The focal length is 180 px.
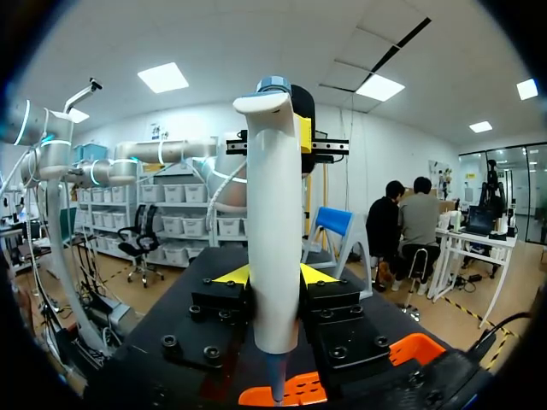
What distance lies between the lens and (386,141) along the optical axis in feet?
9.62

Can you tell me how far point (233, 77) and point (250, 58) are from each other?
0.45 metres

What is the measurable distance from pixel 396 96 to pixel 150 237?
3.99 metres

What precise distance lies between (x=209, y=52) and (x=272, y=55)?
2.308 ft

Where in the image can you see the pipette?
(273,222)

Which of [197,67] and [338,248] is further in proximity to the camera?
[338,248]

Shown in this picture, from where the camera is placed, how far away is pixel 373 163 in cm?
291.2

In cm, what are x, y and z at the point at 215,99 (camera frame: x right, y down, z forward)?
(-100.2, -164.3, 249.9)

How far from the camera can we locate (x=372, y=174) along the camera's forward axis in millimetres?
2910

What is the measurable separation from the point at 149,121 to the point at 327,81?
3.06 meters

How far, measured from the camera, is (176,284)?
0.52 meters

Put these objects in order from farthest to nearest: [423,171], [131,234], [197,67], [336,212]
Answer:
1. [423,171]
2. [131,234]
3. [197,67]
4. [336,212]

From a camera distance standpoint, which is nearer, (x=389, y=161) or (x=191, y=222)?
(x=191, y=222)

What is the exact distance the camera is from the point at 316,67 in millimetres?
1757

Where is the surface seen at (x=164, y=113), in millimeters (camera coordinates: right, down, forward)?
(-2010, -1553, 2488)

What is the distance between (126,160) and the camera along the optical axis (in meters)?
0.56

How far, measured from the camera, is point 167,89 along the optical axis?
1.90m

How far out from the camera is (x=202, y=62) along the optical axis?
153.9 centimetres

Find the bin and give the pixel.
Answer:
(402, 346)
